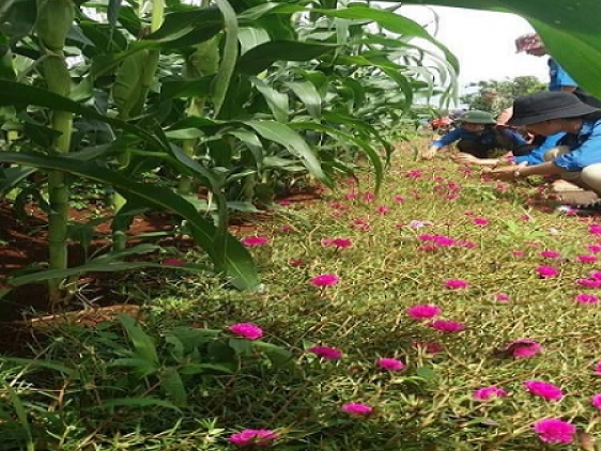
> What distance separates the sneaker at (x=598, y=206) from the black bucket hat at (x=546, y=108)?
The 3D distance between the sneaker at (x=598, y=206) and the black bucket hat at (x=546, y=108) comes to 39.1 centimeters.
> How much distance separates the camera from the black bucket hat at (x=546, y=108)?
The black bucket hat at (x=546, y=108) lies at roughly 377.1 centimeters from the camera.
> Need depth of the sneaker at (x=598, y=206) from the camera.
Measured from the camera, the sneaker at (x=598, y=206) is 378.0 centimeters away.
